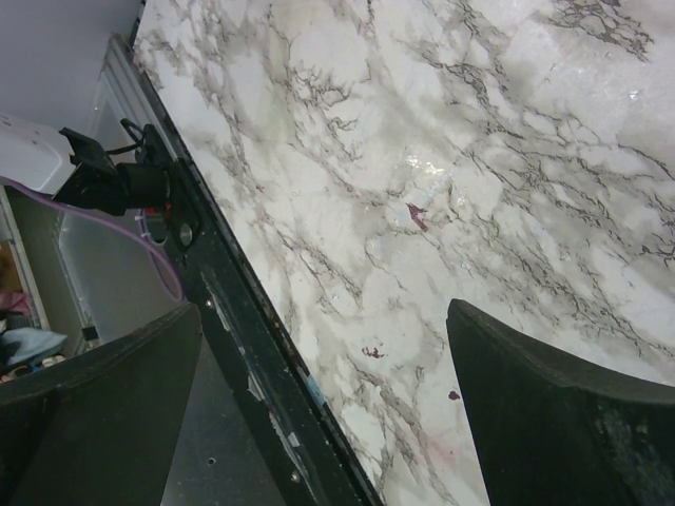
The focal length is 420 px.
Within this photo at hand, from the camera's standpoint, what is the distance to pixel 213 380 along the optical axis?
0.571m

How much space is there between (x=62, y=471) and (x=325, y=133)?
353mm

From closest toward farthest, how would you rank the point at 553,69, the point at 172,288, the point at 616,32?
1. the point at 616,32
2. the point at 553,69
3. the point at 172,288

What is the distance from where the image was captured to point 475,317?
0.119 meters

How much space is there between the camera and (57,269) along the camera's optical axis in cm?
209.9

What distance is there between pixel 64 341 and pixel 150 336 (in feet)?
7.084

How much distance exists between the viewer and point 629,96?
23.4cm

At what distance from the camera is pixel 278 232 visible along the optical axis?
449 mm

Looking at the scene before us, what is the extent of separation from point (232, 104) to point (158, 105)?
7.24 inches

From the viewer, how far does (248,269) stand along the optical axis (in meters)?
0.498

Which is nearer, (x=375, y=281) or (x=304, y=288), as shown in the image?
(x=375, y=281)

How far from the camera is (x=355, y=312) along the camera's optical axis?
38.9 centimetres

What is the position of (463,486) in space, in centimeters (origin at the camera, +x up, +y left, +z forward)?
(-18.8, -10.0, 33.3)

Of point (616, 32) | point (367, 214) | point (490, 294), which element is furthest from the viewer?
point (367, 214)

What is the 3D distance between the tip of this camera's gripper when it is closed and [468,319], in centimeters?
5.2

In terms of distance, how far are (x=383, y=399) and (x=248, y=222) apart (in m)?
0.247

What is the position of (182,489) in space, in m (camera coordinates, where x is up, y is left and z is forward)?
(-0.388, 0.261, 0.678)

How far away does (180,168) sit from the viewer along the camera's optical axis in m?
0.561

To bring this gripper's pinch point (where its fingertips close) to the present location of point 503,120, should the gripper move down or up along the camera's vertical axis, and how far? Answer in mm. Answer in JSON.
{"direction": "up", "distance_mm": 112}

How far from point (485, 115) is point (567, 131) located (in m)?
0.056

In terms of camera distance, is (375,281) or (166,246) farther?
(166,246)

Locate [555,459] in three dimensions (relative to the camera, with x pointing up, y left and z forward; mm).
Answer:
(-37, -39, 74)

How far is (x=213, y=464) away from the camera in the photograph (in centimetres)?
59.8

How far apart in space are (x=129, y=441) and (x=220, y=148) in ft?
1.487

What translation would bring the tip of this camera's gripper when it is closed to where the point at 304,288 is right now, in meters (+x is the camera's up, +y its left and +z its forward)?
(-0.015, 0.031, 0.284)

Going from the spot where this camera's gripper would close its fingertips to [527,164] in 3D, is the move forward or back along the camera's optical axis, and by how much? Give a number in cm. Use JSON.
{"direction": "forward", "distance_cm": 12.5}

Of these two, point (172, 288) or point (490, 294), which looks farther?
point (172, 288)
